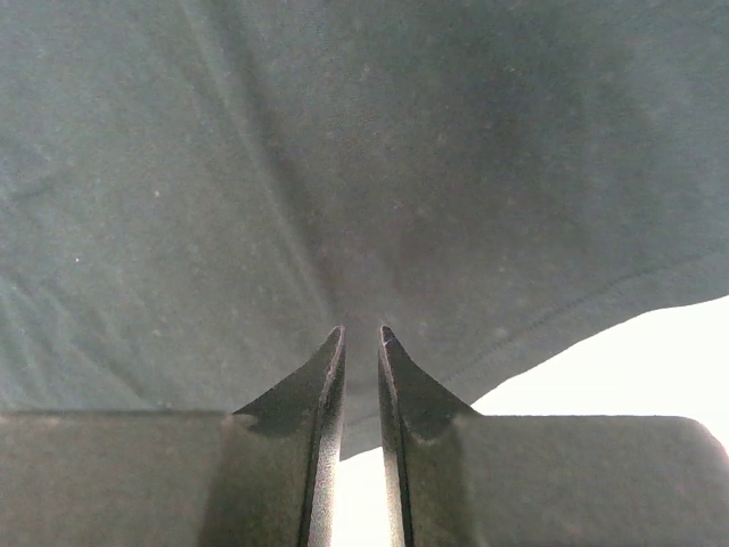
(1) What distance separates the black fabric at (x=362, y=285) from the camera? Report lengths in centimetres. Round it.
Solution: roughly 19 cm
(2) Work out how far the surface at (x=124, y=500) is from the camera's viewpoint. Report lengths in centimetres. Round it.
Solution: roughly 3 cm
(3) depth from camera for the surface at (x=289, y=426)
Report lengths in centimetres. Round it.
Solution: roughly 7 cm
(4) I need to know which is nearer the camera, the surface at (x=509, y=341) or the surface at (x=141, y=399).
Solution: the surface at (x=509, y=341)
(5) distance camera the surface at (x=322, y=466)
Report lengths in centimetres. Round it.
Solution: roughly 8 cm
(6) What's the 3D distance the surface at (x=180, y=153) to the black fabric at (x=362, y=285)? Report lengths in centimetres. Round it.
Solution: roughly 9 cm
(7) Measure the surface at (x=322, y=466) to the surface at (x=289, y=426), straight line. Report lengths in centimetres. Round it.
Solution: roughly 1 cm
